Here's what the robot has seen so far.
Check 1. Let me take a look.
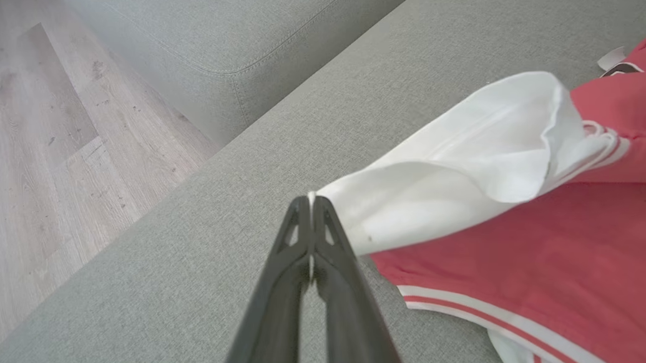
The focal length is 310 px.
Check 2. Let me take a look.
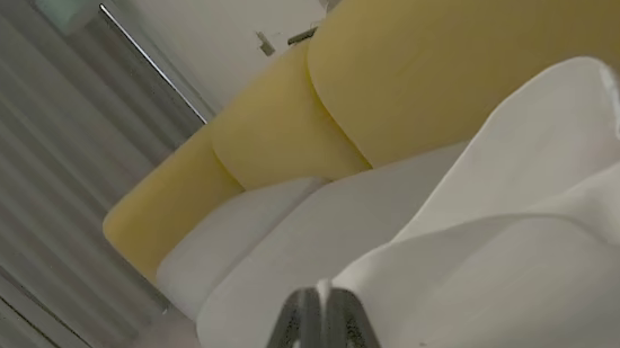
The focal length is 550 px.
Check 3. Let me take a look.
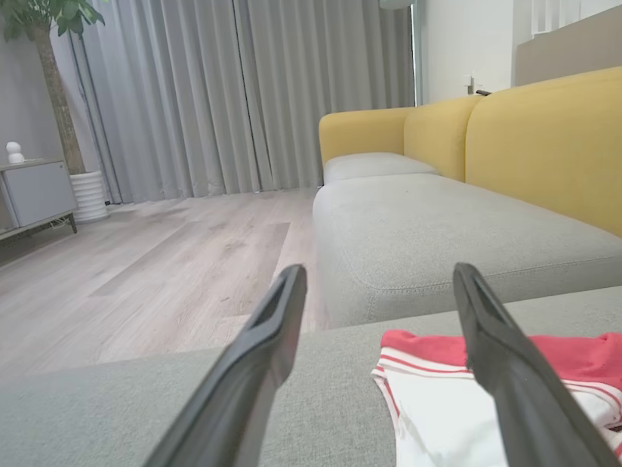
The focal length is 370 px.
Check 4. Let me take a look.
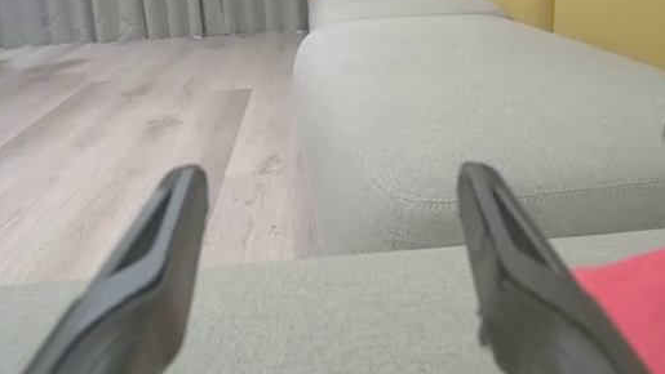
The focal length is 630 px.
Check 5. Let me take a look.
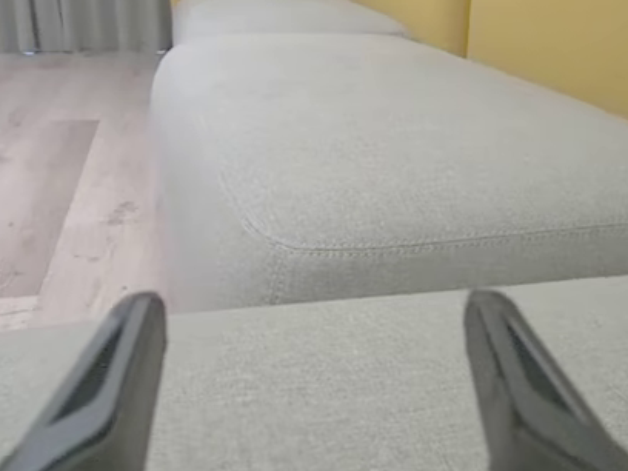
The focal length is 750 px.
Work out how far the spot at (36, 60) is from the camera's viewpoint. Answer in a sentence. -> That's 3.155 m.
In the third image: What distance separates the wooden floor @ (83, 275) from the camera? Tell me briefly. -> Looks like 1.825 m.
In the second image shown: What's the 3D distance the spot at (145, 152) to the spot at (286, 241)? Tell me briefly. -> Estimated: 2.344 m.
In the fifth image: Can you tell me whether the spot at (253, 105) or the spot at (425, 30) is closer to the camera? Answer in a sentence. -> That's the spot at (253, 105).
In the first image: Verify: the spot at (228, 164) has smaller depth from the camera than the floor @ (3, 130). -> Yes
